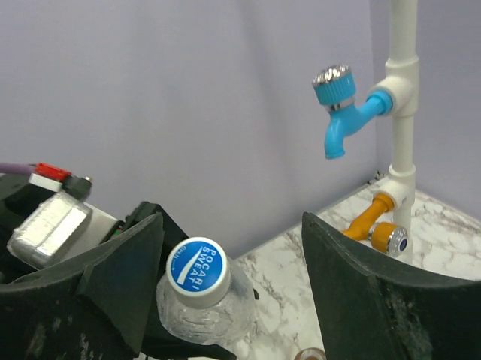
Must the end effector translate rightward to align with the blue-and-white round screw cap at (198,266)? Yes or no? no
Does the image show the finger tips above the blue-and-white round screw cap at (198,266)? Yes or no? yes
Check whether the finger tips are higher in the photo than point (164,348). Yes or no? yes
